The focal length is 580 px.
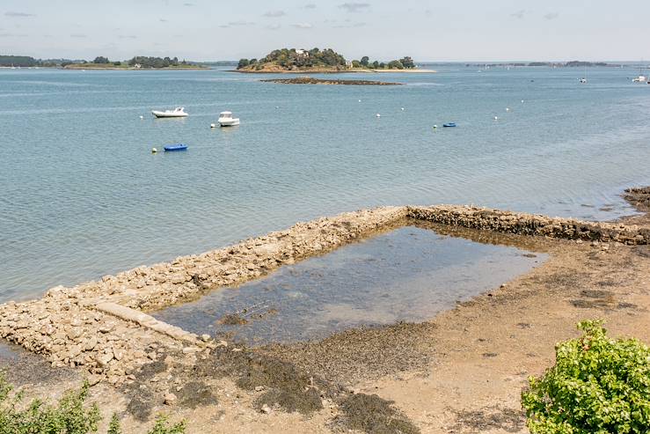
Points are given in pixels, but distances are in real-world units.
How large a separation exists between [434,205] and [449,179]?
1053 cm

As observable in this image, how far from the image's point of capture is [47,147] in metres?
61.2

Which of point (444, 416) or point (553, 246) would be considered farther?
point (553, 246)

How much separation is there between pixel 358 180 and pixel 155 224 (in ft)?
58.9

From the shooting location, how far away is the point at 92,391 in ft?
52.6

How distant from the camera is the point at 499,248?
99.4 feet

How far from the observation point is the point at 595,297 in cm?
2295

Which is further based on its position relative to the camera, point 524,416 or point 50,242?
point 50,242

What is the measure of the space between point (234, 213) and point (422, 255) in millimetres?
13090

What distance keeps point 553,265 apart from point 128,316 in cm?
1896

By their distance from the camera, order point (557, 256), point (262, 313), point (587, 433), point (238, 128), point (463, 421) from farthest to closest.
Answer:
point (238, 128) → point (557, 256) → point (262, 313) → point (463, 421) → point (587, 433)

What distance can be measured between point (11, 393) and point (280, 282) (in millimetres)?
11745

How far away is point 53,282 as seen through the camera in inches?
1010

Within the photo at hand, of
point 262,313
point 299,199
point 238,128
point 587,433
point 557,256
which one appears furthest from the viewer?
point 238,128

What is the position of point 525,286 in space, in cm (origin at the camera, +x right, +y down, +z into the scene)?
(859, 297, 2467)

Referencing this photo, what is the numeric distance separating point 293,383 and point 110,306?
8407 mm

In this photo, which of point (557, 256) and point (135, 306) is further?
point (557, 256)

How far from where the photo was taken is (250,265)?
2647 centimetres

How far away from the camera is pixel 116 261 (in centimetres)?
2803

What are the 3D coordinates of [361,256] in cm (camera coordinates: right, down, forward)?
(187, 200, 2919)

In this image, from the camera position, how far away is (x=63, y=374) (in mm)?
17047

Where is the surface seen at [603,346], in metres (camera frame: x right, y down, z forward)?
(4.23, 1.96, 8.74)

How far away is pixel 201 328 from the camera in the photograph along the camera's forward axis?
68.9ft
